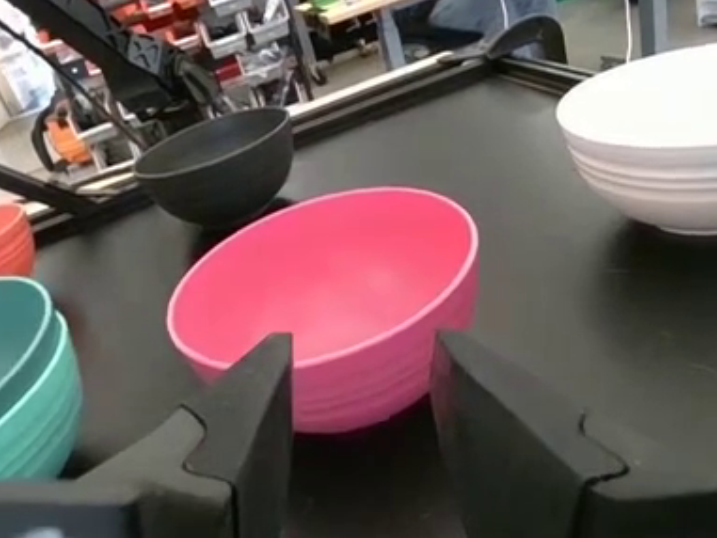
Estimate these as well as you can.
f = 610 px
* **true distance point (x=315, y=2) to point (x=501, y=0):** 0.759 m.
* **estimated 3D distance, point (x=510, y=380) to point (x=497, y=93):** 0.620 m.
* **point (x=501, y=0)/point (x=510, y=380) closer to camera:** Point (x=510, y=380).
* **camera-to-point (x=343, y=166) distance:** 0.593 m.
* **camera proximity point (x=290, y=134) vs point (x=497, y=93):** Point (x=290, y=134).
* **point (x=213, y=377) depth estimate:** 0.248 m.
